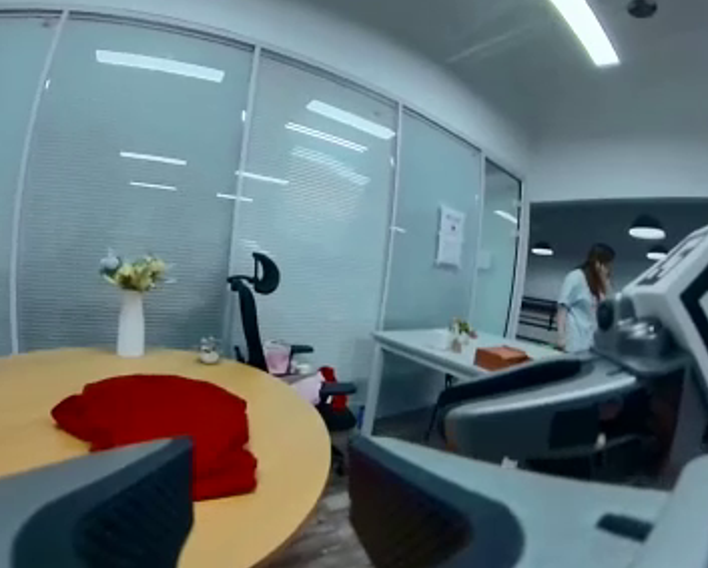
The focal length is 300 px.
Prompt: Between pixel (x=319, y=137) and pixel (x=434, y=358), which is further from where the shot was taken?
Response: pixel (x=319, y=137)

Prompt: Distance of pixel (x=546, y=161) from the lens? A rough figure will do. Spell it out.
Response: three hundred twenty-four centimetres

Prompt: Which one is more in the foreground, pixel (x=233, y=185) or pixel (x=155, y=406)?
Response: pixel (x=155, y=406)

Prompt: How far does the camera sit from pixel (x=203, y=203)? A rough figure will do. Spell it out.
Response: one hundred thirty-seven centimetres

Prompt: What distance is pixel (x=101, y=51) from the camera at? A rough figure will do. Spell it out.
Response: ninety-four centimetres

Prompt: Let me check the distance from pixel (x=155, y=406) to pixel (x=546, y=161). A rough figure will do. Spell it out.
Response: four hundred fifteen centimetres

